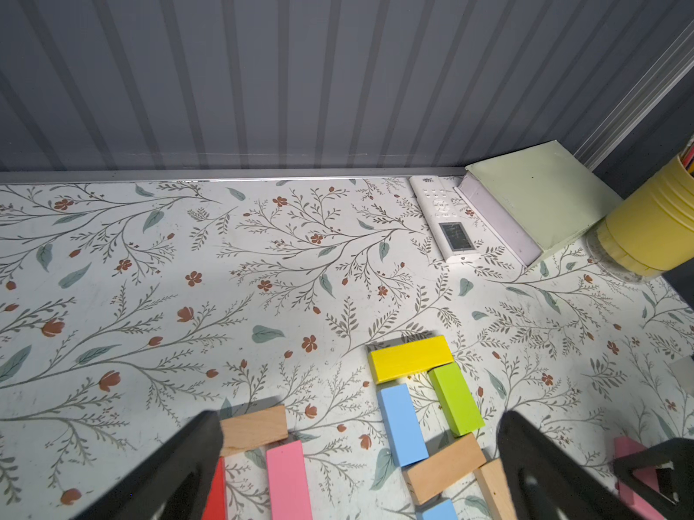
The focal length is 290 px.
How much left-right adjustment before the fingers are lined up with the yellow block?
right: 5.5 cm
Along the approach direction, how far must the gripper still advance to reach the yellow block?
16.1 cm
